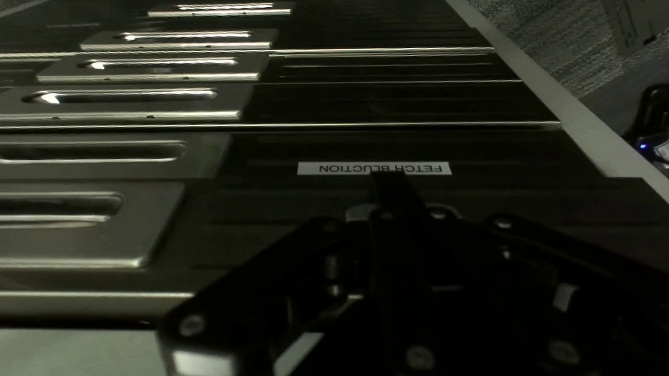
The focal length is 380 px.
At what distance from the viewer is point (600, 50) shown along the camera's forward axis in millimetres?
944

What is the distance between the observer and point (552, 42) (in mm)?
940

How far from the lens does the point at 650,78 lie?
97.7 cm

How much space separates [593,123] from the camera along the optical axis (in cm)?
25.8

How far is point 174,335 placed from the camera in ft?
0.261

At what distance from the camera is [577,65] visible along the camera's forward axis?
0.971m

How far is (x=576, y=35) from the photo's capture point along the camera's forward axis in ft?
3.036

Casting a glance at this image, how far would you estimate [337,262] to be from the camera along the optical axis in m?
0.115
